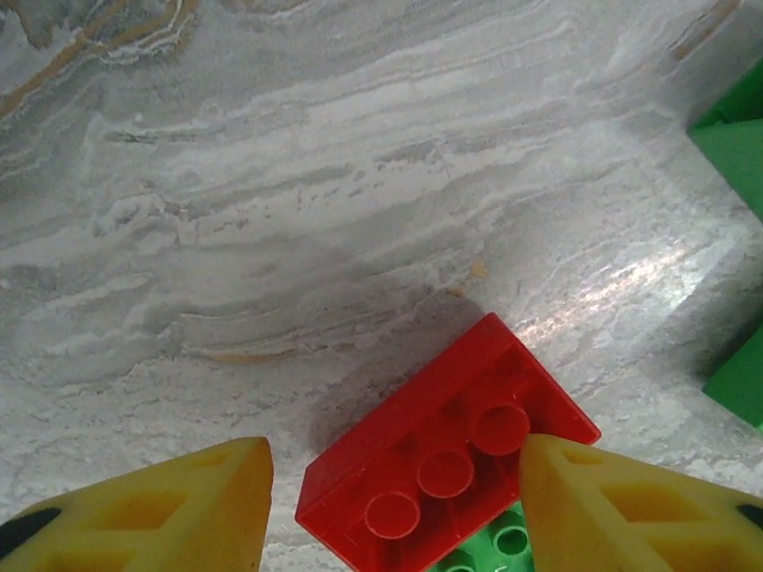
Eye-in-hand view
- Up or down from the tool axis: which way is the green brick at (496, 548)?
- Down
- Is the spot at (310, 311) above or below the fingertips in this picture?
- Above
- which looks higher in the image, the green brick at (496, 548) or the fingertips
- The fingertips
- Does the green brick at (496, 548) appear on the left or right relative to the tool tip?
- Right
